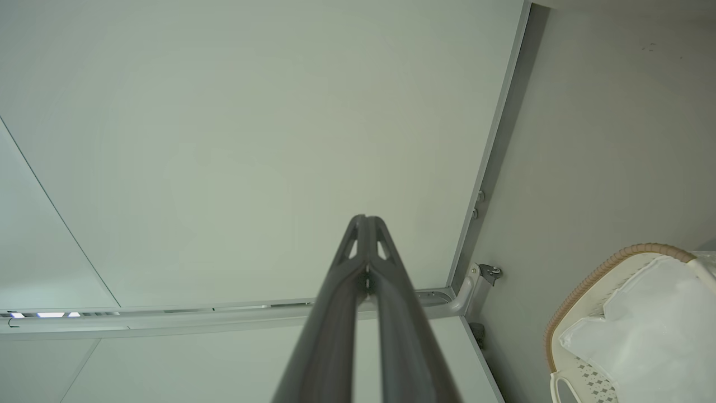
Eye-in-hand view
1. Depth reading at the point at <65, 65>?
The z-distance from the camera to the point at <65, 65> is 52.8 centimetres.
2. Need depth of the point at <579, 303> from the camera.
The point at <579, 303> sits 40.1 centimetres from the camera.
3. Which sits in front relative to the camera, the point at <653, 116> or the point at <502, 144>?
Of the point at <653, 116> and the point at <502, 144>, the one in front from the camera's view is the point at <653, 116>.
